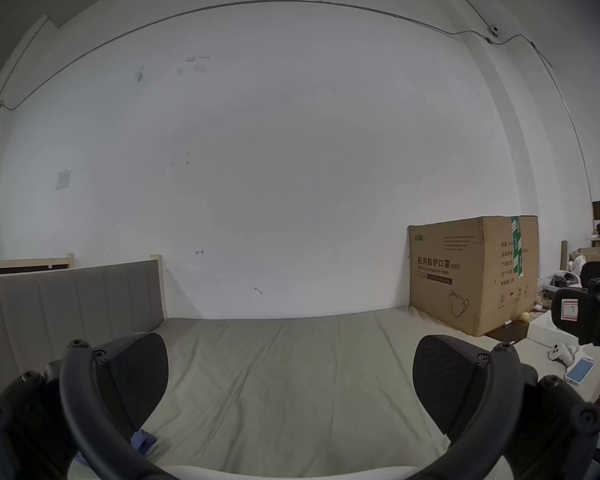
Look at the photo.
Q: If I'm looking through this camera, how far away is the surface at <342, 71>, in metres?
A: around 1.261 m
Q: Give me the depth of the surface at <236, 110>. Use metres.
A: around 1.213 m
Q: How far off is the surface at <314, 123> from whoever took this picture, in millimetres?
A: around 1247 mm
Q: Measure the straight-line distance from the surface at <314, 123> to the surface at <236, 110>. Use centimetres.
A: around 50.5 cm
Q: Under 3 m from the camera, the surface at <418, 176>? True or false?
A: true
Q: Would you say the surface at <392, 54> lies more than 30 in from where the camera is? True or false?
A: true
